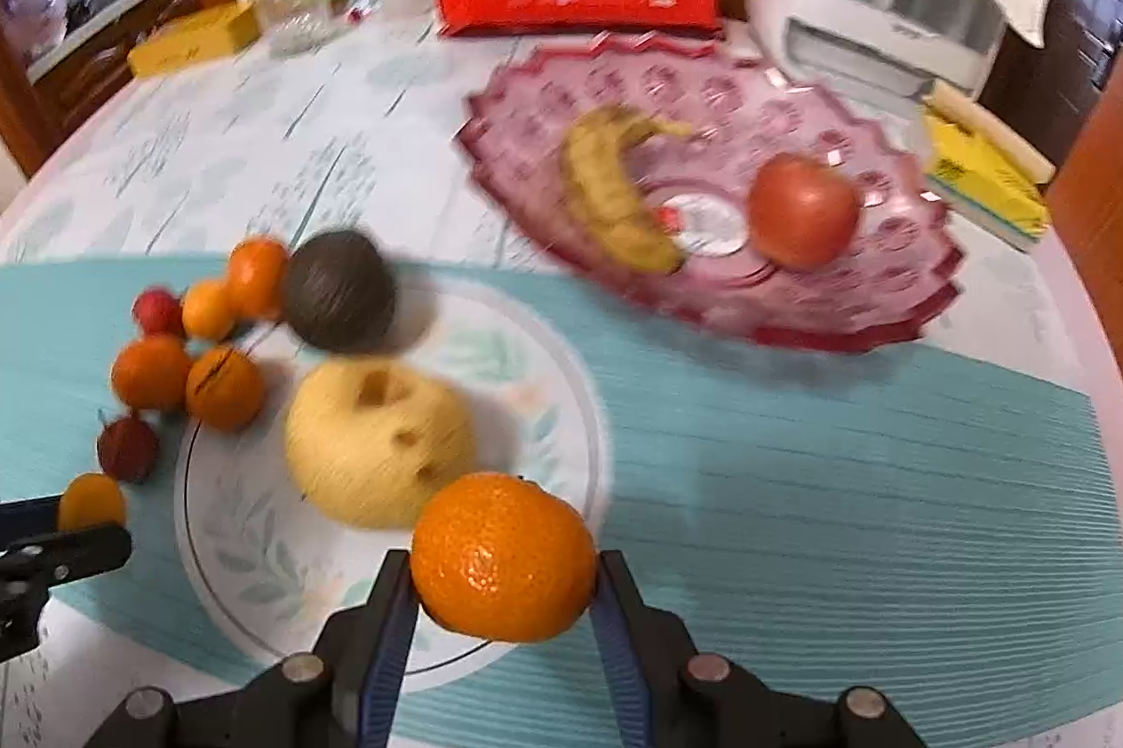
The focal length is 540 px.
Q: How wide is the bigger orange at (503,555), for grasping purposes?
A: 37 millimeters
Q: Please identify which of the banana at (611,192) and the bigger orange at (503,555) is nearest the camera.
A: the bigger orange
Q: Give me the range from the camera to the apple at (804,210).
A: 228 millimeters
